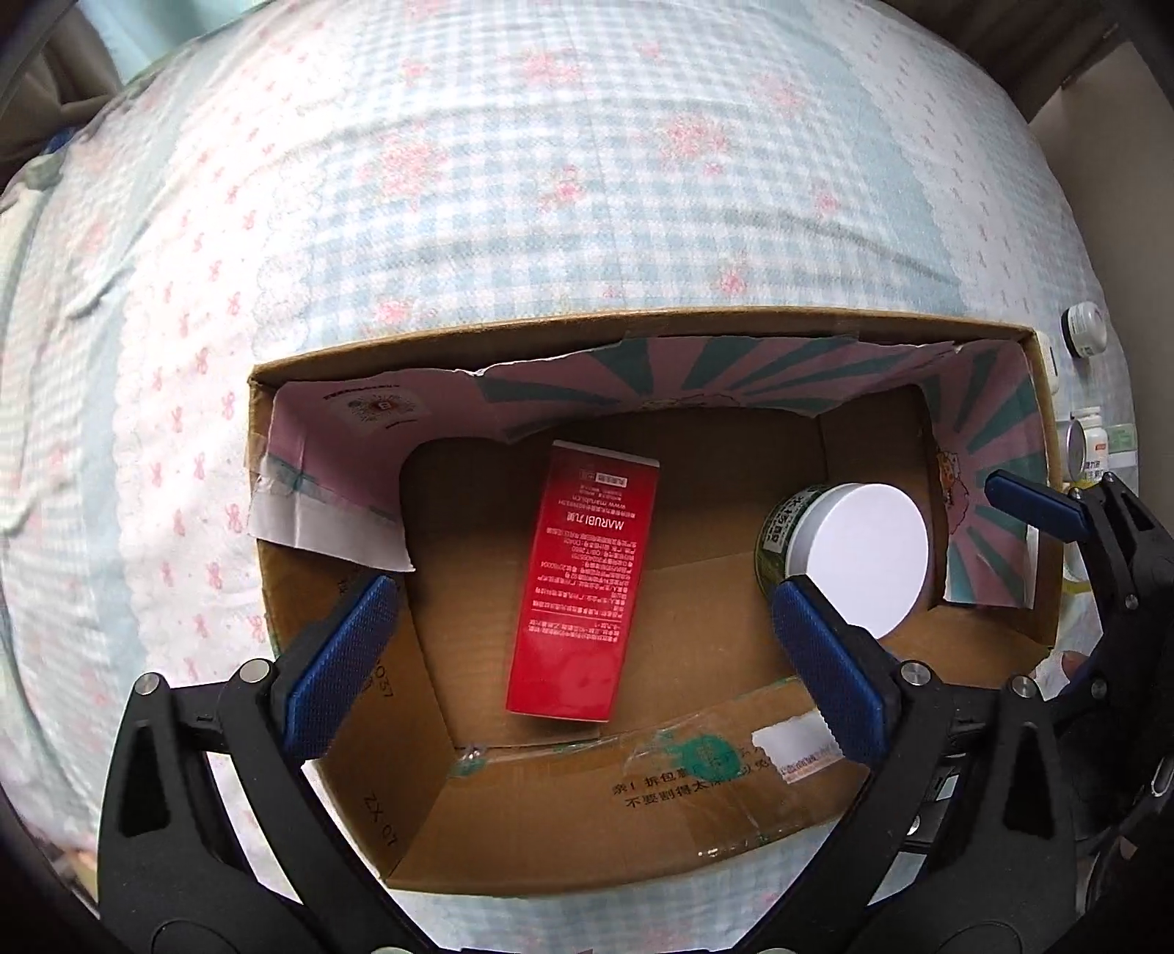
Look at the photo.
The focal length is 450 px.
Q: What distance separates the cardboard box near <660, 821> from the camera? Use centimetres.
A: I'd say 11.6 cm.
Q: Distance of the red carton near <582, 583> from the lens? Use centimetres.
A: I'd estimate 15.5 cm.
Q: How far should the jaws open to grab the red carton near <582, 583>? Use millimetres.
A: The red carton near <582, 583>: about 40 mm.
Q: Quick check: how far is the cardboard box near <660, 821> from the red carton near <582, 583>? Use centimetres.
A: About 9.5 cm.
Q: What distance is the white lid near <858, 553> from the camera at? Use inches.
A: It's 6.1 in away.
